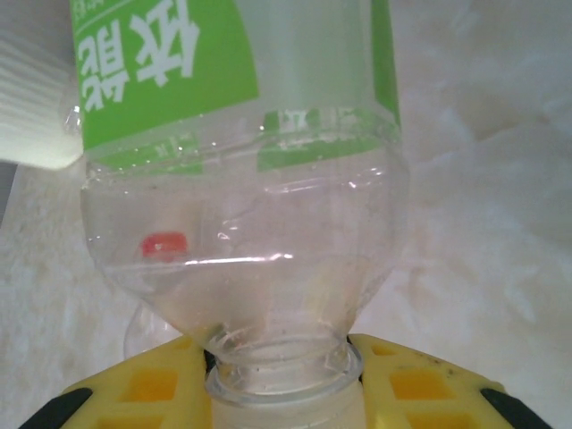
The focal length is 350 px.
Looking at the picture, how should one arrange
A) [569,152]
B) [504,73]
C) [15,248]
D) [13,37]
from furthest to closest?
[15,248]
[13,37]
[504,73]
[569,152]

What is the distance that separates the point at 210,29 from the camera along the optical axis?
50 millimetres

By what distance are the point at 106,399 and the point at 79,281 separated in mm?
361

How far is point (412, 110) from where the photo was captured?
204 millimetres

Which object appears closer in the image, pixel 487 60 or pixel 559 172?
pixel 559 172

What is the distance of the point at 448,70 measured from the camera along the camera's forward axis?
19.7cm

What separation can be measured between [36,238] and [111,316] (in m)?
0.203

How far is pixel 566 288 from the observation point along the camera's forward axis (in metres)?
0.153

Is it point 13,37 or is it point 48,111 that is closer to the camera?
point 13,37

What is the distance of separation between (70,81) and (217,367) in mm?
379

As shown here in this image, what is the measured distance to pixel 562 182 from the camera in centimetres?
16.0

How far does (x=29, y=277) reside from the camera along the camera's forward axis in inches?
17.10

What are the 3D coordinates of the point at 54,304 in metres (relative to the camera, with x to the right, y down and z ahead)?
(-0.258, 0.096, 0.388)

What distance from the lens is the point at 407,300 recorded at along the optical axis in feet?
0.616

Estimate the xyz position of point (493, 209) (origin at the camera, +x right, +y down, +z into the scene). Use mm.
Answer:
(103, -4, 173)

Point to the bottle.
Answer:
[242, 179]

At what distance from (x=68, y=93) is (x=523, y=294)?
0.410 meters

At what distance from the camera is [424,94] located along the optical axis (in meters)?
0.202
